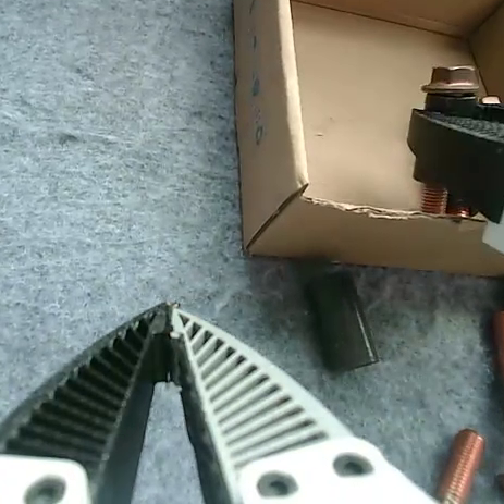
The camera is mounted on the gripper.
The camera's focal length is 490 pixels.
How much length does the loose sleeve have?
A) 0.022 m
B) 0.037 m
B

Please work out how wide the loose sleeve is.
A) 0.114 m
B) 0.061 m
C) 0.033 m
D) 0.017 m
D

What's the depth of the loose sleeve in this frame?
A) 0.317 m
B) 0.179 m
B

